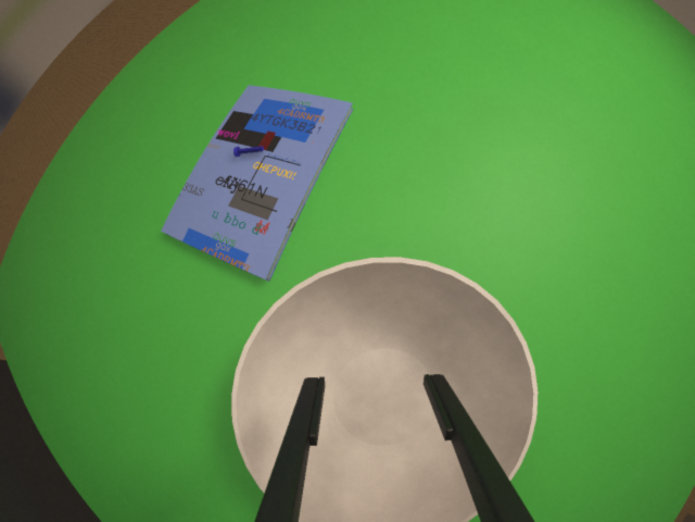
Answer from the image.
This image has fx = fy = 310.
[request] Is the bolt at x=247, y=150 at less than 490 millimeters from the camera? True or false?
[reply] True.
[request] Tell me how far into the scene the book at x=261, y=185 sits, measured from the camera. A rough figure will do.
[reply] The depth is 248 millimeters.
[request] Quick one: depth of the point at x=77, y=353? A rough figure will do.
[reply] Around 239 millimeters.
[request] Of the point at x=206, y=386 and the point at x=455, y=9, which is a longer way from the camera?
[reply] The point at x=455, y=9, by depth.
